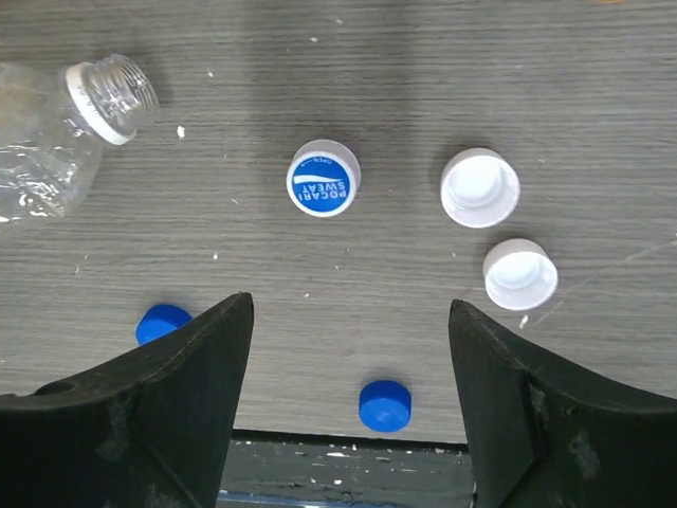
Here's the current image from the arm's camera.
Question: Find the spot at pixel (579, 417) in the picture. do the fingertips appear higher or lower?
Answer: The fingertips are higher in the picture.

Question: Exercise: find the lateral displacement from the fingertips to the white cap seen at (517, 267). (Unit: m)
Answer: Looks like 0.074 m to the right.

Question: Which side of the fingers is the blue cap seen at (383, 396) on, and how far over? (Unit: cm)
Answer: Estimate: 1.8 cm to the right.

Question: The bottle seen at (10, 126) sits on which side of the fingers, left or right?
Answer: Left, as far as I can tell.

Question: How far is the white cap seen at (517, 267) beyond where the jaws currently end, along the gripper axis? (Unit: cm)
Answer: I'd say 4.3 cm.

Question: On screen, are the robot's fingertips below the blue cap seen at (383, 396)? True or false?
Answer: False.

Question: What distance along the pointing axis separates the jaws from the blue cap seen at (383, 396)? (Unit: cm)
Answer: The blue cap seen at (383, 396): 1.9 cm.

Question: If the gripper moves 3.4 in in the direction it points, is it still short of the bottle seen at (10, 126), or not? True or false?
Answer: False.

